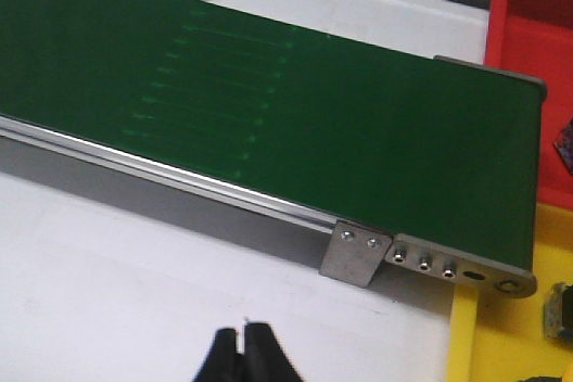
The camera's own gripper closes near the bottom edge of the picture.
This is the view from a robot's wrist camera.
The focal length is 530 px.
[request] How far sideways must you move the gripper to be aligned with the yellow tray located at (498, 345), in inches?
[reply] Right 6.4 in
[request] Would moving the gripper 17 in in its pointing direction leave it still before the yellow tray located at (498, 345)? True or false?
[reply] False
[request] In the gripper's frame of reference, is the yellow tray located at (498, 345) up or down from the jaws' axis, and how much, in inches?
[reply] Down 4.9 in
